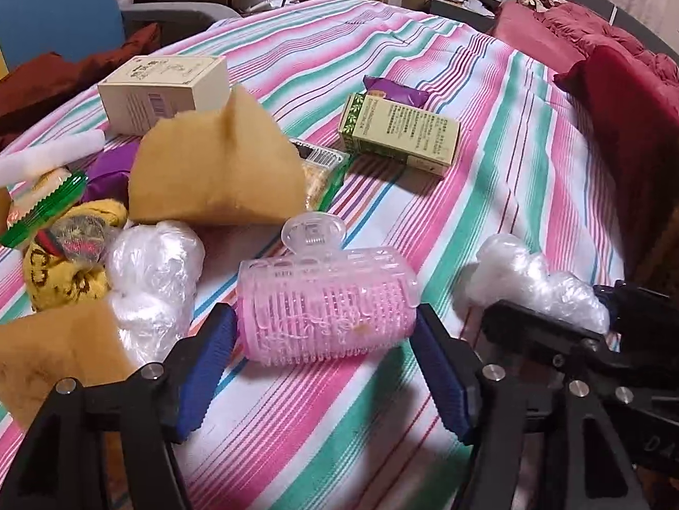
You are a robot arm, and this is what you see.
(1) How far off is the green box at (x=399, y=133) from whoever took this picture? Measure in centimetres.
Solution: 17.6 centimetres
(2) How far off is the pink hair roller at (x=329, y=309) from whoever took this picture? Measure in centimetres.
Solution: 10.4 centimetres
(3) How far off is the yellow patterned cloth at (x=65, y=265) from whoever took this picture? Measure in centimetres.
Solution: 9.6 centimetres
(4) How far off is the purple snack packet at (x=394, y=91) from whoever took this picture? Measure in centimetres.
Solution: 21.8 centimetres
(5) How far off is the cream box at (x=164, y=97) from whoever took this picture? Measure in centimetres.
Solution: 18.7 centimetres
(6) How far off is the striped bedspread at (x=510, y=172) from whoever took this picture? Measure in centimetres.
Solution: 20.6 centimetres
